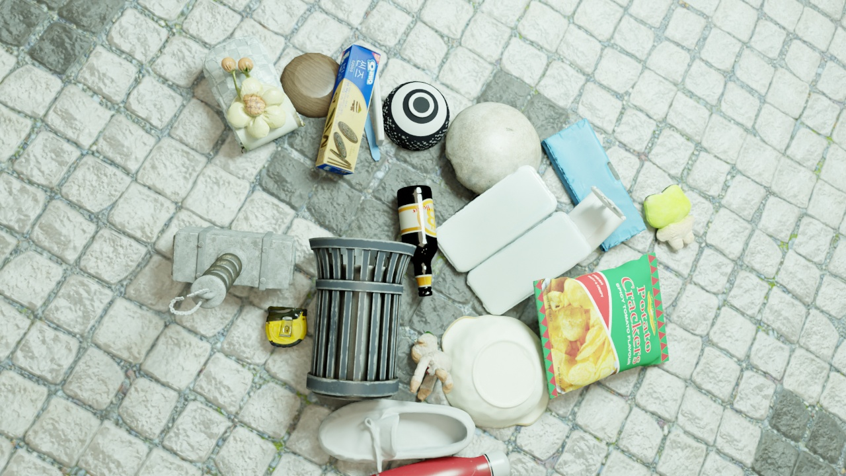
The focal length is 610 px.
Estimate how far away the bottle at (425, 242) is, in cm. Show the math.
Endpoints: (413, 185), (424, 296)
True size ≈ 18.5 cm
Size in pixels = √((424 − 413)² + (296 − 185)²) = 112 px
Distance from the camera = focal length × true size ÷ size in pixels = 610 × 18.5 ÷ 112 = 100.8 cm
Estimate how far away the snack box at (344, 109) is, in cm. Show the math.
Endpoints: (363, 46), (332, 172)
True size ≈ 21.4 cm
Size in pixels = √((363 − 332)² + (172 − 46)²) = 130 px
Distance from the camera = focal length × true size ÷ size in pixels = 610 × 21.4 ÷ 130 = 100.4 cm
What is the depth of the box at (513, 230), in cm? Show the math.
Endpoints: (452, 267), (553, 194)
True size ≈ 20.6 cm
Size in pixels = √((553 − 452)² + (267 − 194)²) = 125 px
Distance from the camera = focal length × true size ÷ size in pixels = 610 × 20.6 ÷ 125 = 100.5 cm
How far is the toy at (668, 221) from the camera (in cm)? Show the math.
Endpoints: (651, 194), (683, 247)
True size ≈ 11.3 cm
Size in pixels = √((683 − 651)² + (247 − 194)²) = 62 px
Distance from the camera = focal length × true size ÷ size in pixels = 610 × 11.3 ÷ 62 = 111.2 cm
